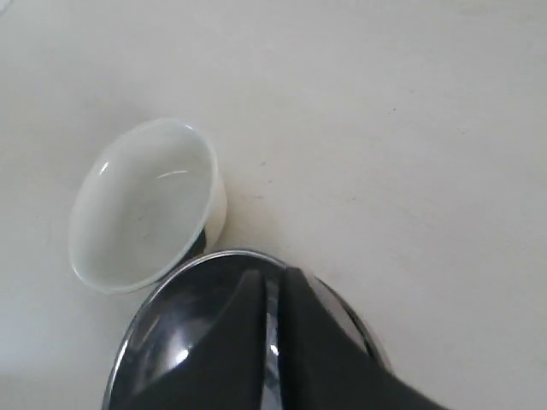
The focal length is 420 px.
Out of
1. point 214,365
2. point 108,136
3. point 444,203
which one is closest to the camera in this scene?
point 214,365

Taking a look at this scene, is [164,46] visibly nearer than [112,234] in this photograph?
No

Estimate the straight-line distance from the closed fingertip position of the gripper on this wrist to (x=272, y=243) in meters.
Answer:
0.16

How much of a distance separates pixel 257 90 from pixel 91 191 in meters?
0.15

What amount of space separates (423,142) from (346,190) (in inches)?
2.22

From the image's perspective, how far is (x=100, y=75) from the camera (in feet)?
1.55

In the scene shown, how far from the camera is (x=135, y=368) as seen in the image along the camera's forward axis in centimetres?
21.3

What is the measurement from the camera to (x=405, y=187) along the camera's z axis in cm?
25.8

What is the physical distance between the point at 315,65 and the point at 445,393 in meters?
0.24

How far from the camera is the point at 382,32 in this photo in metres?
0.32

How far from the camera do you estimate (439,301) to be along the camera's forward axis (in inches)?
8.78

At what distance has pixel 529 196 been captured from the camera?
226 millimetres

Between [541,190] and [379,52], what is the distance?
148 millimetres

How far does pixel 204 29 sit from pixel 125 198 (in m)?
0.20

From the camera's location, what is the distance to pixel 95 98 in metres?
0.46

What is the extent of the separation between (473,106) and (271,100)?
0.15 m

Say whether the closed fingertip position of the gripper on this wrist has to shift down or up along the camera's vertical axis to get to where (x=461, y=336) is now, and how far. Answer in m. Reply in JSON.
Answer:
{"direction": "down", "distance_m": 0.042}

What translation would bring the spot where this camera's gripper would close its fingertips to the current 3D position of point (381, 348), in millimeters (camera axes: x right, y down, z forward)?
(59, 54, 106)

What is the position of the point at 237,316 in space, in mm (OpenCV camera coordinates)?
(-7, 27, 89)

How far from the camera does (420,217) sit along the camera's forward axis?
0.25 m

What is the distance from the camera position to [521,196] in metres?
0.23

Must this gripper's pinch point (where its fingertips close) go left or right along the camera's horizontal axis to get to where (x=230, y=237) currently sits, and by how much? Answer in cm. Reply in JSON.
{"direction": "left", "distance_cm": 2.9}

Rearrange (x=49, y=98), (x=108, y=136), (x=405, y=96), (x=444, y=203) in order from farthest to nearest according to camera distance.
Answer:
1. (x=49, y=98)
2. (x=108, y=136)
3. (x=405, y=96)
4. (x=444, y=203)

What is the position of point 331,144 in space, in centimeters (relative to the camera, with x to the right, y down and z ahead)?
(4.1, -3.1, 29.6)

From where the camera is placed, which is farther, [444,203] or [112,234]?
[112,234]

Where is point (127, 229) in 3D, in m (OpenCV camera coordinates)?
(-0.114, 0.033, 0.335)
